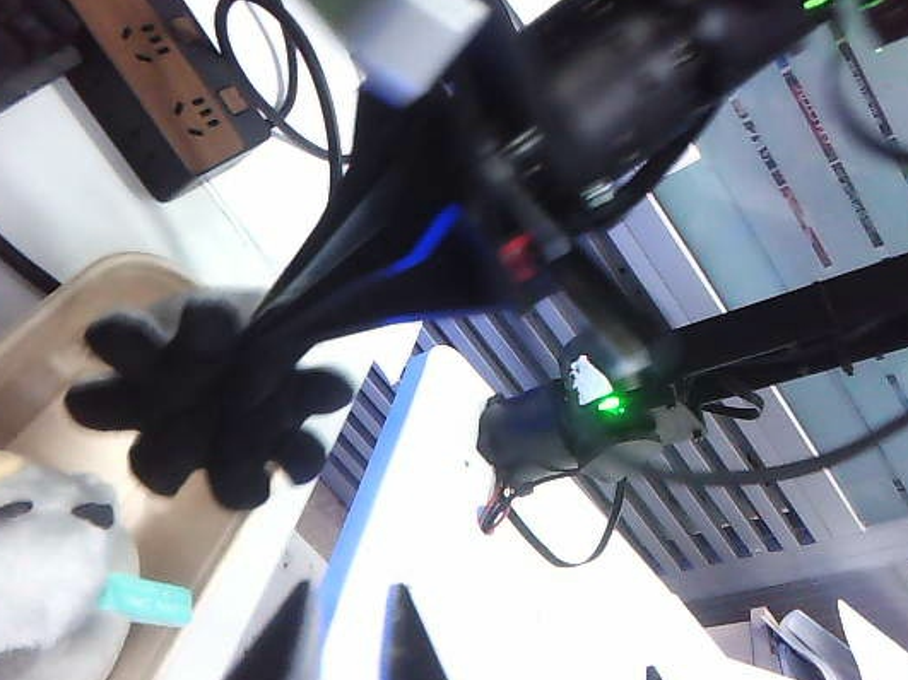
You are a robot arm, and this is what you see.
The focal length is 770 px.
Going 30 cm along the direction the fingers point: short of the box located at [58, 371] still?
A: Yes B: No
B
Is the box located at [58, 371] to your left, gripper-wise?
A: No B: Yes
B
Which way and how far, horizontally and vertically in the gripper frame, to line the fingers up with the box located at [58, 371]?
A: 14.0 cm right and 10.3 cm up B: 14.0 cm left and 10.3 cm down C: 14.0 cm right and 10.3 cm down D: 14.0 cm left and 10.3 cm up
B
